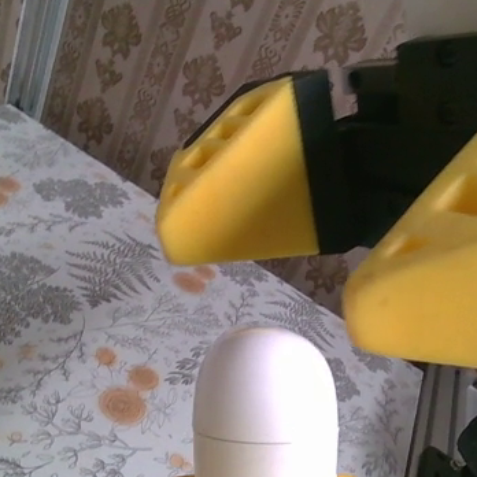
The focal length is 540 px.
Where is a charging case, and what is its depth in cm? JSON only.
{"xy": [262, 465], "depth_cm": 6.9}
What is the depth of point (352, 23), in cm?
63.4
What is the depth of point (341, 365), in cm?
63.7
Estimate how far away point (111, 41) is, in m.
0.757
